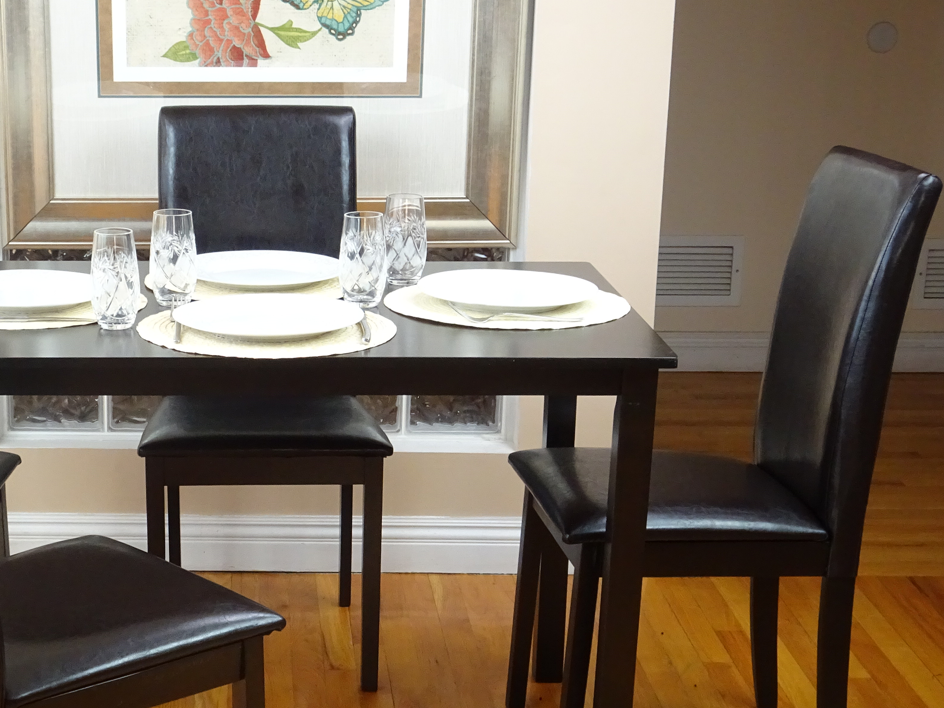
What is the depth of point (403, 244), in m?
2.928
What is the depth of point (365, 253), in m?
2.769
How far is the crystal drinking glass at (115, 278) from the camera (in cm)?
266.3
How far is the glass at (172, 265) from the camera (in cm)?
280.6
